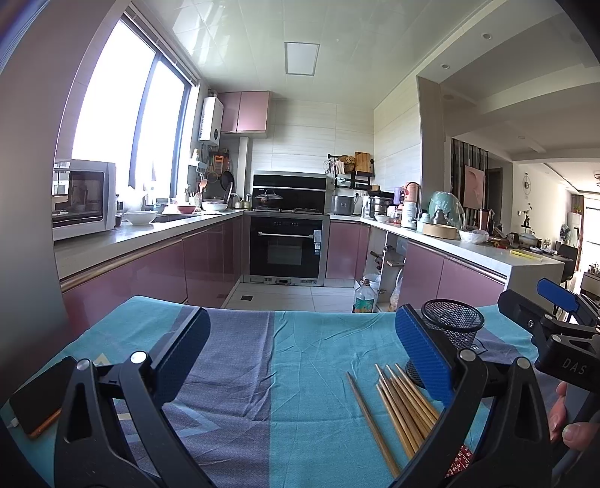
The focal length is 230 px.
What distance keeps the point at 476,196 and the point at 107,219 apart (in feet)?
14.203

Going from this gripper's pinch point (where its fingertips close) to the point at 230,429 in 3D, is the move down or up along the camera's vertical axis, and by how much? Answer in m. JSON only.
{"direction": "down", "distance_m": 0.139}

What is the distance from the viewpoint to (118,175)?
116.4cm

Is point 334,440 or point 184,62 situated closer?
point 334,440

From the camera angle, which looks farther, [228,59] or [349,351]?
[228,59]

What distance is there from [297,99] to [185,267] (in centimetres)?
264.9

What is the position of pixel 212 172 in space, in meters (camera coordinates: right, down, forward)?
(-1.102, -0.861, 2.578)

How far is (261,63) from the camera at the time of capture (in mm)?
1729

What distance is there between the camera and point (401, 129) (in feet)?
6.491

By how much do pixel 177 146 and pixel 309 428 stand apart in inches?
98.48

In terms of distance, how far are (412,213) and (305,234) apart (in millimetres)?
1125

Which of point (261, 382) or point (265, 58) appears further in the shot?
point (265, 58)

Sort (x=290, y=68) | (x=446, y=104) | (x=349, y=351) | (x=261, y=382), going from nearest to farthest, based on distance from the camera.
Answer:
(x=261, y=382), (x=349, y=351), (x=290, y=68), (x=446, y=104)

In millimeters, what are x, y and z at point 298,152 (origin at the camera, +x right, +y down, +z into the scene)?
(-46, -1163, 2830)

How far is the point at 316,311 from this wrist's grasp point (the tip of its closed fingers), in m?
1.908

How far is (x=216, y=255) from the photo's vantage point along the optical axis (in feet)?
5.149

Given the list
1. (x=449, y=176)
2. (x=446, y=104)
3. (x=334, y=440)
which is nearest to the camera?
(x=334, y=440)

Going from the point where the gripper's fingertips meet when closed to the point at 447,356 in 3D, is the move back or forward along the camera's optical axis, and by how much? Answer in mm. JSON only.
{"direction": "back", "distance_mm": 65}

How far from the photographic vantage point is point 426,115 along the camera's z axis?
158.6 cm

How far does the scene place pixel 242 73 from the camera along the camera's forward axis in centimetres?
191.5

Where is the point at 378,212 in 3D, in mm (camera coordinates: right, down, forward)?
(718, -284, 2094)

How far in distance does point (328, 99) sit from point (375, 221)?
1810 mm

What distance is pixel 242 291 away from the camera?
7.424ft

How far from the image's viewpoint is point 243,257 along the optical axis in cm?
243.8

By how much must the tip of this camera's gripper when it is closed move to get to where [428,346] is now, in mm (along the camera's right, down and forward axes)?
(50, 6, -56)

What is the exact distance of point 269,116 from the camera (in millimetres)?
2727

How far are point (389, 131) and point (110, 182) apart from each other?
8.561 ft
